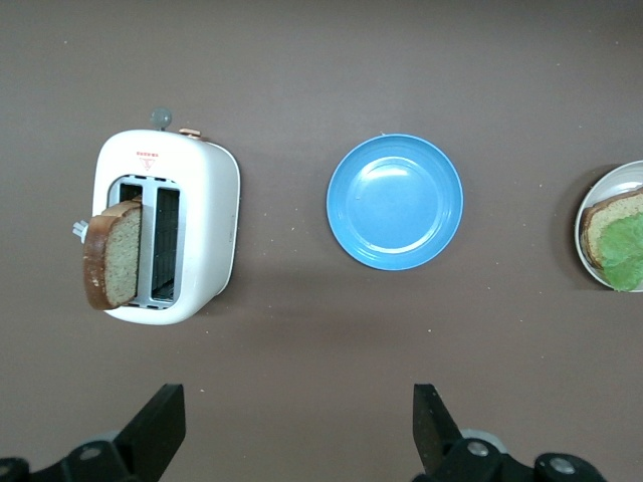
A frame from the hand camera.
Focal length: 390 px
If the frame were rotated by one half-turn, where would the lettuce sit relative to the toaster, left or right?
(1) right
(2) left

2

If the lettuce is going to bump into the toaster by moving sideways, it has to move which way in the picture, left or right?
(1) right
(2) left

2

